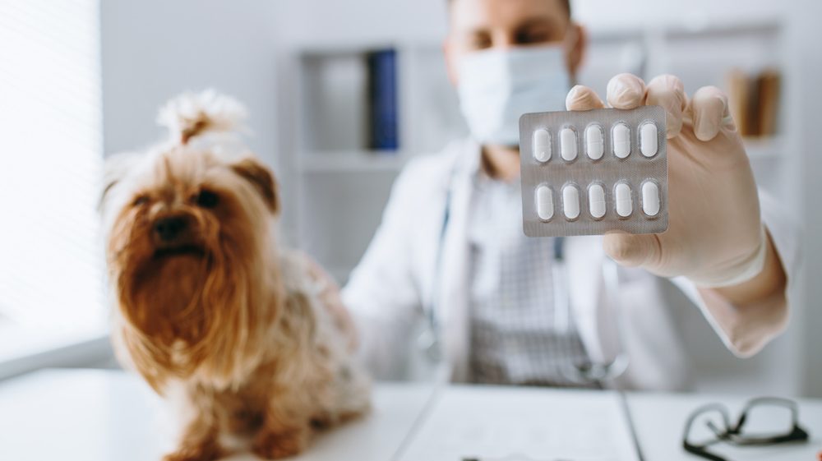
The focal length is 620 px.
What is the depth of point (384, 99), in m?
2.270
